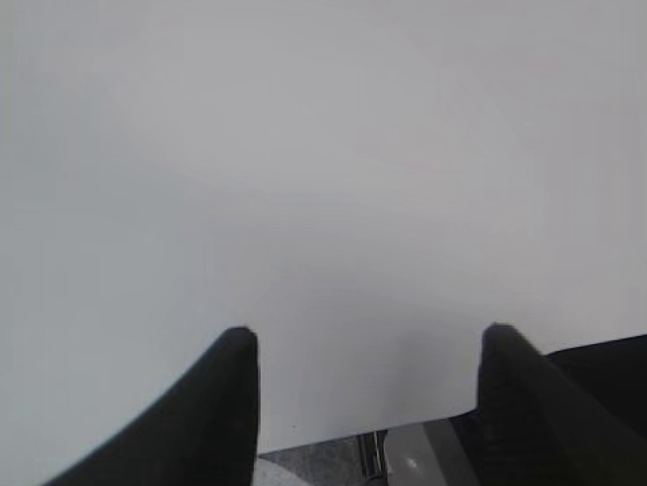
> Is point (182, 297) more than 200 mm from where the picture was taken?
Yes.
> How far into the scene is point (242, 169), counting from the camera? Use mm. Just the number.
357
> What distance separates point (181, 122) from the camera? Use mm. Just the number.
355
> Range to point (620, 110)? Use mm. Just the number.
351
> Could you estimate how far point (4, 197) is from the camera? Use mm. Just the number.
359
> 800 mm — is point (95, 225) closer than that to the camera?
Yes.
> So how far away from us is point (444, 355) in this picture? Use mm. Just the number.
365
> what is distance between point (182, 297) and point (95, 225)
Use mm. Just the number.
60
